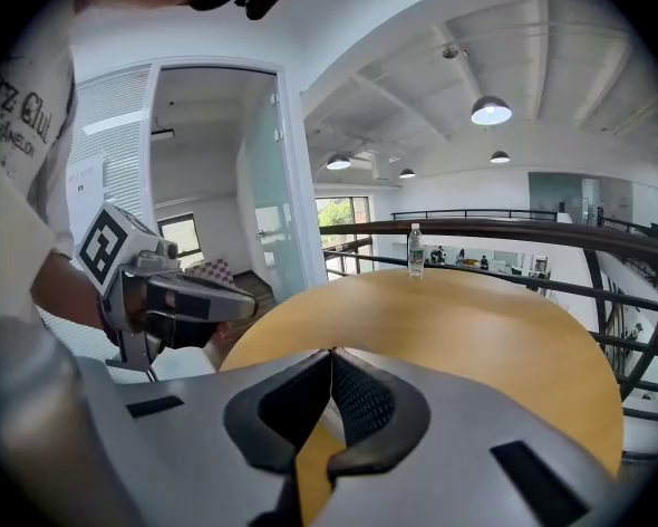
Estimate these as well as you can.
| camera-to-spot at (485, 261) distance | 5.24 m |
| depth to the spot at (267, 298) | 3.06 m |
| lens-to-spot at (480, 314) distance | 0.40 m |
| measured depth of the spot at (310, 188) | 1.39 m |
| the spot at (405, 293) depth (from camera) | 0.64 m |
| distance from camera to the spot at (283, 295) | 2.17 m |
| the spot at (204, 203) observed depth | 3.74 m |
